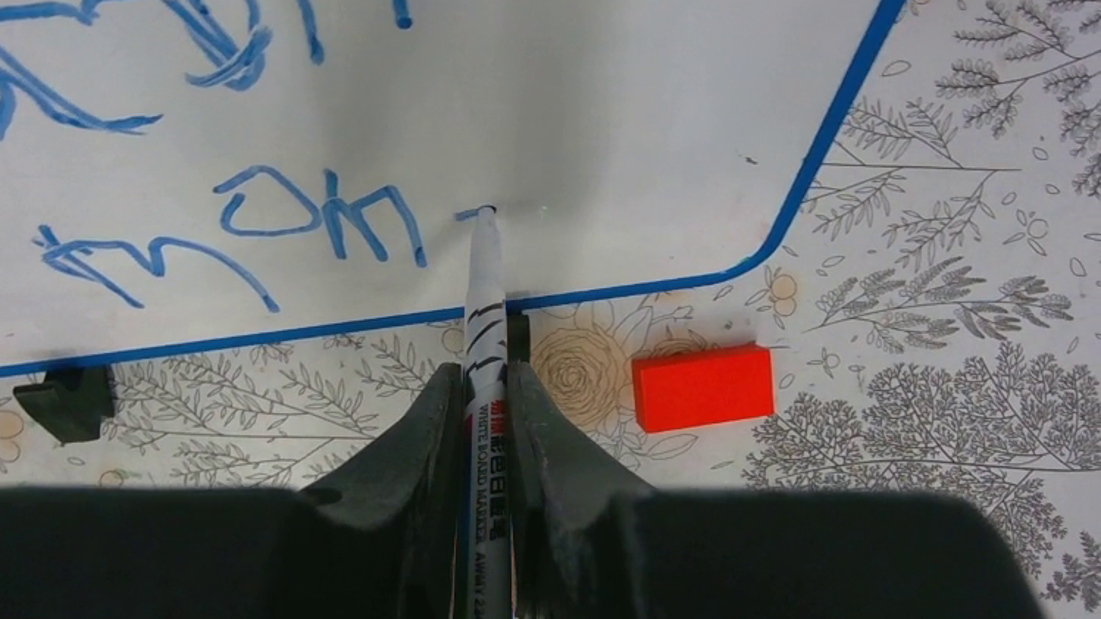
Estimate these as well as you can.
Can u tell how long the red block is About 52 millimeters, I think.
Is the breadth of the red block smaller than 70 millimeters? Yes.
Could you tell me how far apart the whiteboard seen at [190, 127] and the marker seen at [484, 563] really are? 113 millimeters
I want to know how far the marker seen at [484, 563] is from the camera. Roughly 105 millimeters.
How far is the red block from me, looking through this camera? The camera is 235 millimeters from the red block.
